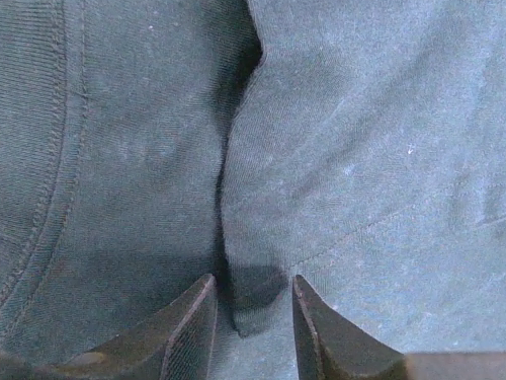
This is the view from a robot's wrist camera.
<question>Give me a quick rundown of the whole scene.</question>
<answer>Close-up of dark blue-grey cloth filling the frame, with a raised fold running down the middle and a stitched seam on the left. Two dark gripper fingertips come in from the bottom edge, one on each side of the fold's lower end.</answer>
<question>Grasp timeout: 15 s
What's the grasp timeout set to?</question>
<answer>15 s</answer>
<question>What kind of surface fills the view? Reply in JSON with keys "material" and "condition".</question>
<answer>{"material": "fabric", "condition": "folded and creased"}</answer>
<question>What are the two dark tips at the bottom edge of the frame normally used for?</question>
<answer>They look like gripper fingertips, used for pinching and holding things.</answer>
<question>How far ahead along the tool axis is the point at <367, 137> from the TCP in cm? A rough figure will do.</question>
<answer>5 centimeters</answer>
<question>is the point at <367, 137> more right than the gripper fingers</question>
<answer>yes</answer>
